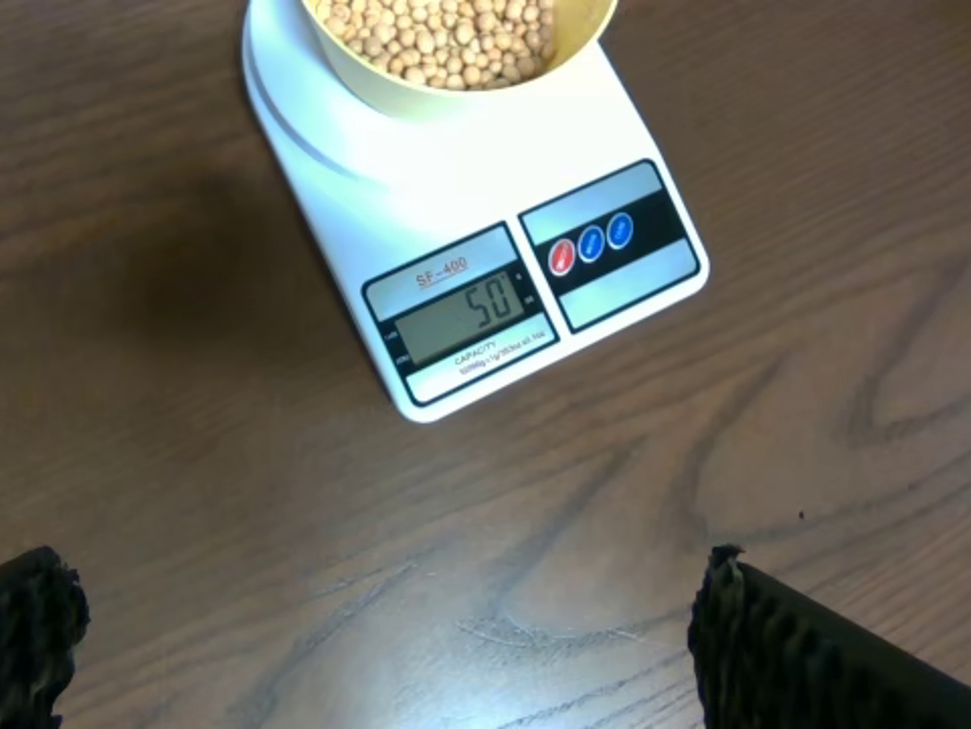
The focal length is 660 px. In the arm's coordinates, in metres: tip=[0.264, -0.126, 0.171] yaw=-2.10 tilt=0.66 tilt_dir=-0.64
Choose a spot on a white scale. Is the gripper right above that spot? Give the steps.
White scale: at (504, 231)
Going straight down, the gripper lands at: (356, 535)
Offset right in the image ≈ 0.058 m
Offset up in the image ≈ 0.123 m
Image right, in the arm's axes = (cos(yaw), sin(yaw)) = (cos(-2.10), sin(-2.10)) = (-0.505, -0.863)
Image up, in the arm's axes = (-sin(yaw), cos(yaw)) = (0.863, -0.505)
Move = offset right * image right + offset up * image up = 0.058 * (-0.505, -0.863) + 0.123 * (0.863, -0.505) = (0.077, -0.112) m
New position = tip + move = (0.264, -0.126) + (0.077, -0.112) = (0.341, -0.238) m
Length of the move = sqrt(0.077^2 + (-0.112)^2) = 0.136 m
Lined up (within 0.02 m)? 0.136 >= 0.02, so no
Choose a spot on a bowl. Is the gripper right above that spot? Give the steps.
Bowl: at (405, 100)
Going straight down, the gripper lands at: (356, 535)
Offset right in the image ≈ 0.012 m
Offset up in the image ≈ 0.150 m
Image right, in the arm's axes = (cos(yaw), sin(yaw)) = (cos(-2.10), sin(-2.10)) = (-0.505, -0.863)
Image up, in the arm's axes = (-sin(yaw), cos(yaw)) = (0.863, -0.505)
Move = offset right * image right + offset up * image up = 0.012 * (-0.505, -0.863) + 0.150 * (0.863, -0.505) = (0.123, -0.086) m
New position = tip + move = (0.264, -0.126) + (0.123, -0.086) = (0.387, -0.212) m
Length of the move = sqrt(0.123^2 + (-0.086)^2) = 0.150 m
Lined up (within 0.02 m)? 0.150 >= 0.02, so no
